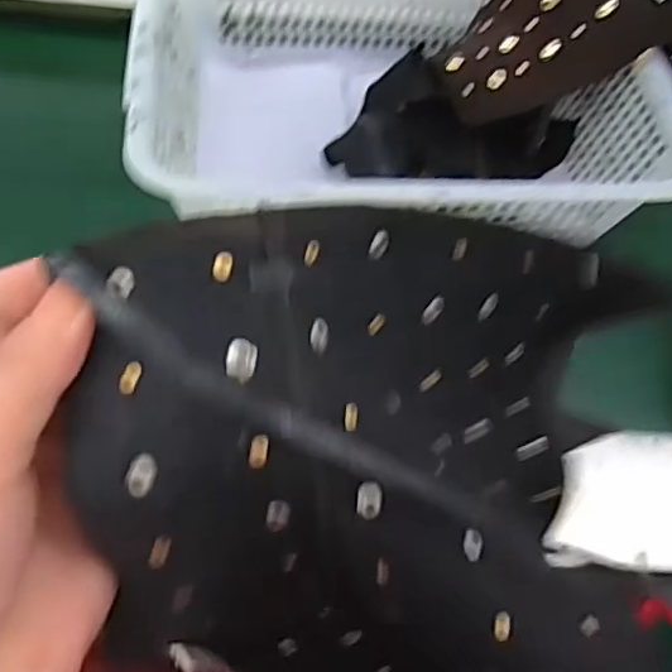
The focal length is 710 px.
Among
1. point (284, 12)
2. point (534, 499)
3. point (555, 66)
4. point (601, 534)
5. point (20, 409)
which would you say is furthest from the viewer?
point (284, 12)

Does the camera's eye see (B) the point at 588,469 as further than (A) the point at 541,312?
Yes

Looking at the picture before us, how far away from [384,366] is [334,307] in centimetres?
2.8

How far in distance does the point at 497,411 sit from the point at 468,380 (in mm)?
27

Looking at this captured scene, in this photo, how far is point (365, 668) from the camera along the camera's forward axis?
0.853ft

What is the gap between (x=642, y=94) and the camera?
53.9 cm

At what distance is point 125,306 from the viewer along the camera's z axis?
0.172 meters

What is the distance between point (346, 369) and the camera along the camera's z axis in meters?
0.200

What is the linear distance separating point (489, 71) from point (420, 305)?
0.382m

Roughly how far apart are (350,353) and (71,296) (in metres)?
0.078

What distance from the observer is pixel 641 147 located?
0.533 meters

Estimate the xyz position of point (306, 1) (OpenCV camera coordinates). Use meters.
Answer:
(-0.026, -0.294, 0.625)

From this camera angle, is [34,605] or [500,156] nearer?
[34,605]

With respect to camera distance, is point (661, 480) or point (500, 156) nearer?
point (661, 480)

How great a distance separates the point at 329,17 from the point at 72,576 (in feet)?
1.899

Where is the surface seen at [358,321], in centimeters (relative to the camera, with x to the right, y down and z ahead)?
(0.6, -0.4, 20.6)

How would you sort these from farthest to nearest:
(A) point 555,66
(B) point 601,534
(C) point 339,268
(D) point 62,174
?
(D) point 62,174 > (A) point 555,66 > (B) point 601,534 > (C) point 339,268

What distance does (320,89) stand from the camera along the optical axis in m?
0.657

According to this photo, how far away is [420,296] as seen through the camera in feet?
0.746

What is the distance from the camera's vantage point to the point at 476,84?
0.543m

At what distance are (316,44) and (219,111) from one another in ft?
0.359

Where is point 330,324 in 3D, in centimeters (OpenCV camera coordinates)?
(-0.2, -0.3, 19.8)

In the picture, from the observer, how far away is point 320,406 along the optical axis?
0.181m
